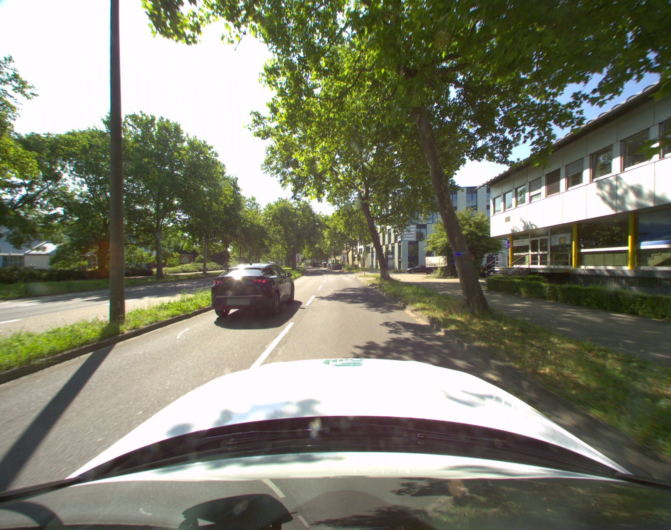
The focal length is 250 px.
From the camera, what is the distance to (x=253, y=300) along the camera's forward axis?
6.56m

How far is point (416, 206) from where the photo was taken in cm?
2116

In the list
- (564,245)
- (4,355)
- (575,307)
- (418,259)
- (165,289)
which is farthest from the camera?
(418,259)

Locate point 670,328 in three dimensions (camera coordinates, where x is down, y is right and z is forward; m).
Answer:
(1.47, 7.64, 5.81)

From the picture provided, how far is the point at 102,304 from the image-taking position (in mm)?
11395

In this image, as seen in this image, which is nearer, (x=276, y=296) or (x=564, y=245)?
(x=276, y=296)

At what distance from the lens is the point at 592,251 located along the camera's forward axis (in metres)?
15.1

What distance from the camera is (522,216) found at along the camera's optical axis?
1885 cm

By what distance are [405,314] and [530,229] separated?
53.9 feet

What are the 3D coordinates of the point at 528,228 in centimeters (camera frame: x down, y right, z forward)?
(-249, 1361, 1817)

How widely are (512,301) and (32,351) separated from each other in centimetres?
1381

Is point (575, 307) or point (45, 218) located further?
point (45, 218)

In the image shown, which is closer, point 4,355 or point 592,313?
point 4,355

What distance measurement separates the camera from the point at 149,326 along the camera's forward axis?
6.34m

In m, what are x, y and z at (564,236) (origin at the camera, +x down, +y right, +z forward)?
(-1.73, 14.39, 16.13)

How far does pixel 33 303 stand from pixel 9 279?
14570mm

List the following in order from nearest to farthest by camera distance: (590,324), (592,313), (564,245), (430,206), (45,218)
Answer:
(590,324) < (592,313) < (564,245) < (430,206) < (45,218)

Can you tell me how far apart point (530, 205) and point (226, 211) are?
123 ft

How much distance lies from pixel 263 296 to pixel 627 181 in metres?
16.9

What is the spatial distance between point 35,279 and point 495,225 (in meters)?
41.3

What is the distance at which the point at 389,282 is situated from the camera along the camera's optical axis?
59.6ft

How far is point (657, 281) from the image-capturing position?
10976mm

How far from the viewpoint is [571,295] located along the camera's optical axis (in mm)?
9422
